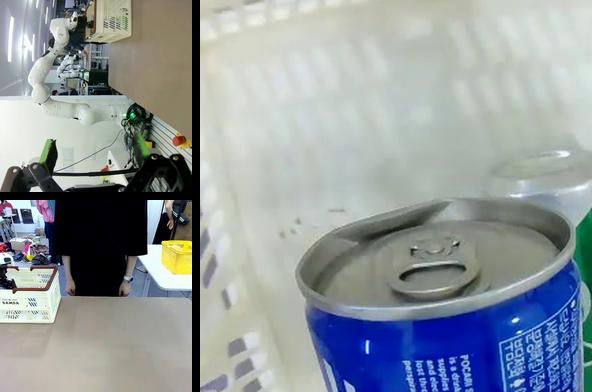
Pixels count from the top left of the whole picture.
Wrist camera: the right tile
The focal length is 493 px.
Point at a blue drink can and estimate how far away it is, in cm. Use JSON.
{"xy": [456, 384], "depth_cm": 8.1}
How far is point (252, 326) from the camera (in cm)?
23.6
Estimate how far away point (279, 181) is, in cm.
22.6
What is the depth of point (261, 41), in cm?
20.2
